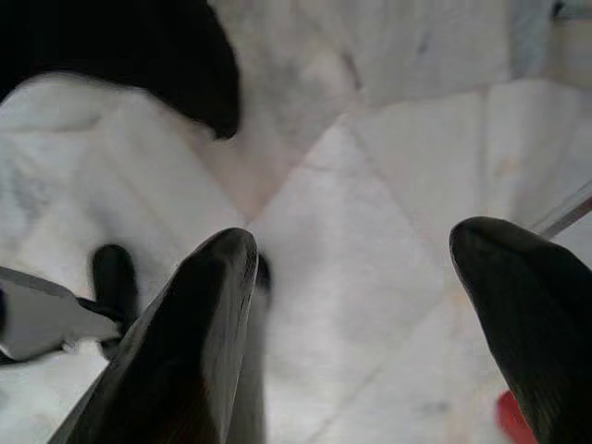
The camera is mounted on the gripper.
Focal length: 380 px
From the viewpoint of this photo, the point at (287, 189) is 62.2 centimeters away.
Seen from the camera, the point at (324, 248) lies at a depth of 62.3 centimeters.
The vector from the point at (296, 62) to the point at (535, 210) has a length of 46.2 centimeters.
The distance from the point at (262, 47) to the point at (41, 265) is 53.0 centimeters.
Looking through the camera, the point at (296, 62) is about 61.8 centimeters away.
